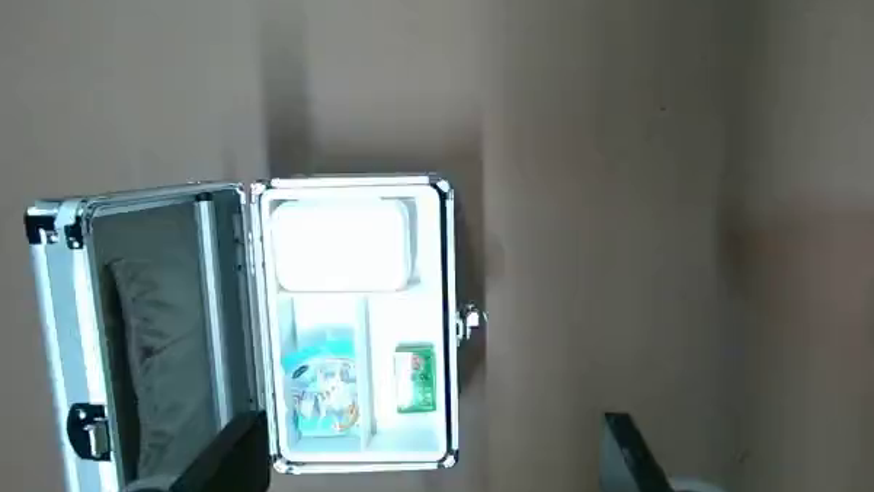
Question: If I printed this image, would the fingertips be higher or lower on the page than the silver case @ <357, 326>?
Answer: lower

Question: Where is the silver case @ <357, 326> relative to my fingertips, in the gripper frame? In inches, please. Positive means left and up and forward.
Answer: 3.7, -2.7, 13.1

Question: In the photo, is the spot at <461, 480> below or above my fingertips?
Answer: below

